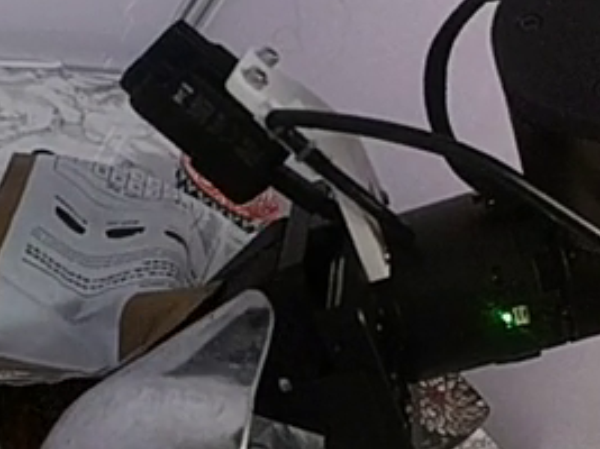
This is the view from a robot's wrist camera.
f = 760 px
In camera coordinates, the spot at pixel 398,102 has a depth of 92.0 centimeters.
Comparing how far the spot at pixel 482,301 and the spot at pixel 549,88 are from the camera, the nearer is the spot at pixel 549,88.
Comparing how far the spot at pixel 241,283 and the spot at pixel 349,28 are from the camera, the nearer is the spot at pixel 241,283.
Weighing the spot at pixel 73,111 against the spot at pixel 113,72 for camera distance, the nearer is the spot at pixel 73,111.
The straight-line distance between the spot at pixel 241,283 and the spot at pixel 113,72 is 77.8 centimeters.
